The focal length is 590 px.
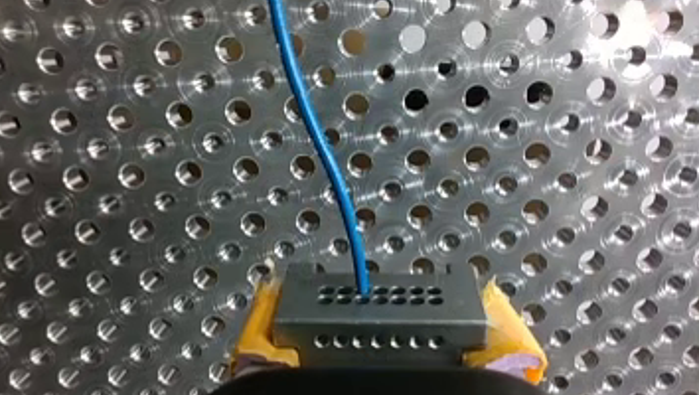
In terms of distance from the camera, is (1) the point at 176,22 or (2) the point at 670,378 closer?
(1) the point at 176,22

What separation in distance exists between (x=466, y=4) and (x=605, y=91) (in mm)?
54

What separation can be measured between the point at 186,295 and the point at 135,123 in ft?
0.214

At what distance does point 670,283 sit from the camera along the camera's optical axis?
211mm

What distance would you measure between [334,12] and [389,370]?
5.42 inches

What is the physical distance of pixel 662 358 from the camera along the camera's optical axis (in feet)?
0.715

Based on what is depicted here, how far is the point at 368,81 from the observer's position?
198 millimetres

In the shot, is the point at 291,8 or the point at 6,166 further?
the point at 6,166

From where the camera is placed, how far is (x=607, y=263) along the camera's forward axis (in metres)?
0.210

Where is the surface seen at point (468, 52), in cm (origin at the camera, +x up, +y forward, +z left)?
(4.7, 19.3, -3.9)

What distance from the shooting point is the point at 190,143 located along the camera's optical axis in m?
0.208

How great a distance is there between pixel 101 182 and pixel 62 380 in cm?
8.5

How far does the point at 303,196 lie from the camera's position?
21.0 cm

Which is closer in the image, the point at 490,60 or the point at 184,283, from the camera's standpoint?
the point at 490,60

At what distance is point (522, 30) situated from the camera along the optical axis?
0.190 meters

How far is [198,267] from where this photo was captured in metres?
0.221

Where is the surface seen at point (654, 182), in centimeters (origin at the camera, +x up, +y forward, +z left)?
(0.5, 20.1, -10.4)

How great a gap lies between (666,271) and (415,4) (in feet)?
0.422

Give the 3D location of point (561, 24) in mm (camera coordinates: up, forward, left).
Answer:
(55, 189, -67)

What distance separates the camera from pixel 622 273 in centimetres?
21.0

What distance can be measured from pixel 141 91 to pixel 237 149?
1.45 inches
